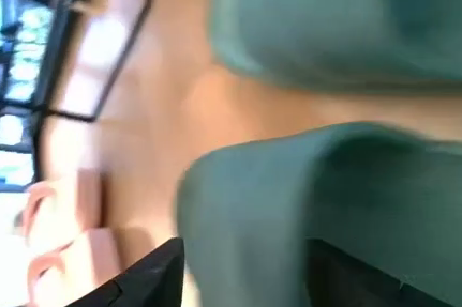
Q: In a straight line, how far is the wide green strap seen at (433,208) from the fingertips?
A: About 6.9cm.
